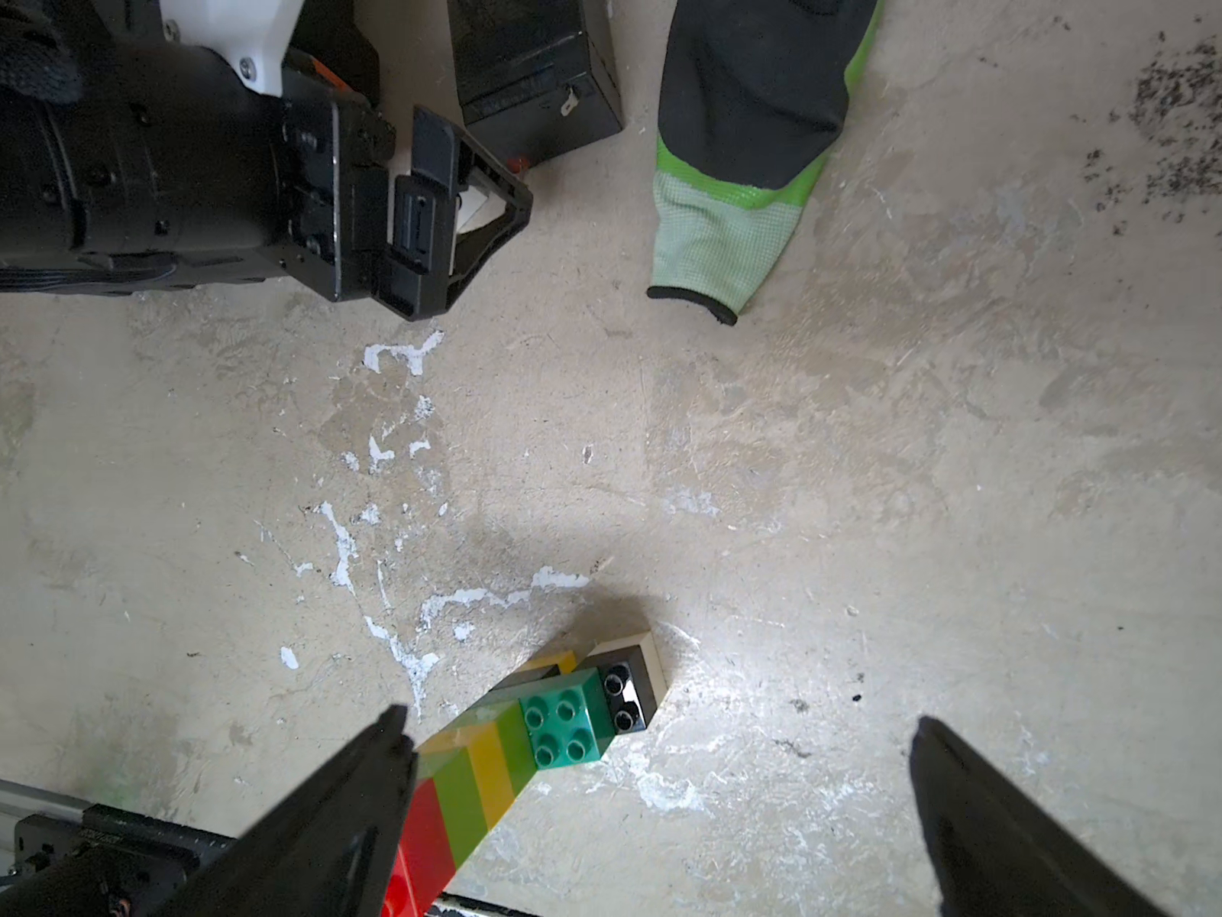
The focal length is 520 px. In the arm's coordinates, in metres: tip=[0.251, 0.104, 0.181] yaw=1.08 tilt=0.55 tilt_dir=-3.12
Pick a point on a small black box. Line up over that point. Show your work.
Small black box: at (534, 49)
Where the gripper would land: (751, 568)
Gap right in the image ≈ -0.094 m
Gap up in the image ≈ 0.227 m
Image right, in the arm's axes = (cos(yaw), sin(yaw)) = (cos(1.08), sin(1.08)) = (0.471, 0.882)
Image up, in the arm's axes = (-sin(yaw), cos(yaw)) = (-0.882, 0.471)
Move = gap right × image right + gap up × image up = -0.094 × (0.471, 0.882) + 0.227 × (-0.882, 0.471) = (-0.244, 0.024) m
New position = tip + move = (0.251, 0.104) + (-0.244, 0.024) = (0.007, 0.128) m
Distance to move = √((-0.244)² + 0.024²) = 0.245 m
Already lined up (within 0.02 m)? 0.245 ≥ 0.02, so no
